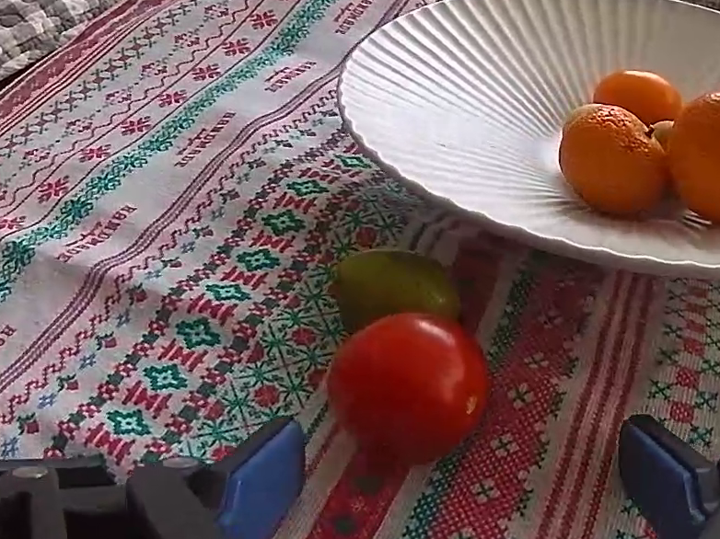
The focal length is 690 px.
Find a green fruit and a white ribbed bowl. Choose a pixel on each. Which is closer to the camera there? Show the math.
Green fruit: at (392, 285), depth ≈ 17.8 cm
White ribbed bowl: at (465, 75), depth ≈ 26.8 cm
Comparison: 17.8 < 26.8
Answer: green fruit
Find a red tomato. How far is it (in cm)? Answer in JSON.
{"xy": [407, 384], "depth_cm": 14.5}
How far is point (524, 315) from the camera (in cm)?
19.3
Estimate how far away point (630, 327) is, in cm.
18.7
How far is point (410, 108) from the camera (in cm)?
23.6
